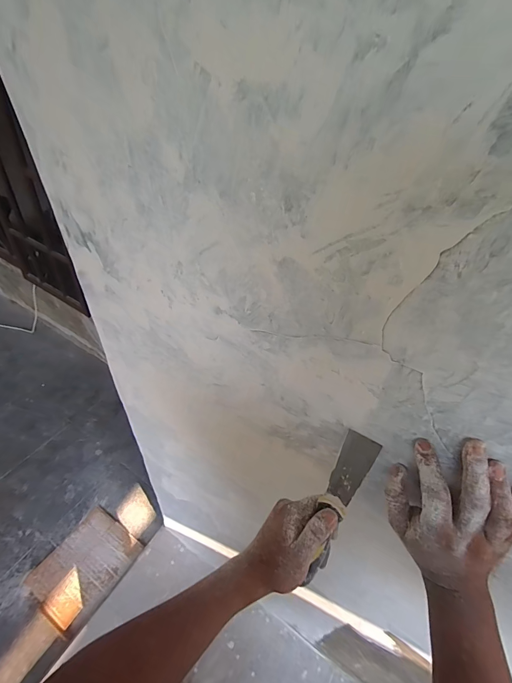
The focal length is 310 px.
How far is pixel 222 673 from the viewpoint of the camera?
102.7 cm

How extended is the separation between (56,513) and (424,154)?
173.8 cm

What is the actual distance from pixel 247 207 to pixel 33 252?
70.67 inches

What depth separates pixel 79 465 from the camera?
59.37 inches

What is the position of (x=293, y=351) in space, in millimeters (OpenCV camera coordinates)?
(39, 10, 329)

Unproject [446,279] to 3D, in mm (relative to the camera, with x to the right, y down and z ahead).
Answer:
(128, -42, 210)

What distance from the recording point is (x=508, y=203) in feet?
0.562

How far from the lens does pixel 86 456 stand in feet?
5.046

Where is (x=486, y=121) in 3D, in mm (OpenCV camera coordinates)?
(118, -112, 159)

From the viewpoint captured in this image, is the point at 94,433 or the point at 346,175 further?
the point at 94,433

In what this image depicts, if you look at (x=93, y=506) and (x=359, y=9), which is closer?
(x=359, y=9)

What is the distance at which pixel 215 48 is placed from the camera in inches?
8.26

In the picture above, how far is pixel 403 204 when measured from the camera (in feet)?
0.655

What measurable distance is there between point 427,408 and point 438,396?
0.017 meters

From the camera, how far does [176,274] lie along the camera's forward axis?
36.9 centimetres

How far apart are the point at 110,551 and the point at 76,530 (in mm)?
169

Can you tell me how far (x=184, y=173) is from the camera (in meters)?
0.282

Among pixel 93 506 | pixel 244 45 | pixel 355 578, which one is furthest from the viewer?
pixel 93 506

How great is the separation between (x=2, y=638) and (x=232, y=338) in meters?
1.536

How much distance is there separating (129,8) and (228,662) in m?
1.553

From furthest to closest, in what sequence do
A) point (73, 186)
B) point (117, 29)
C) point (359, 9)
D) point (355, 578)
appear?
point (355, 578) > point (73, 186) > point (117, 29) > point (359, 9)

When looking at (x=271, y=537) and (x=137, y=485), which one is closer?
(x=271, y=537)

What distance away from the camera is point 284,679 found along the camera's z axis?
102.4cm
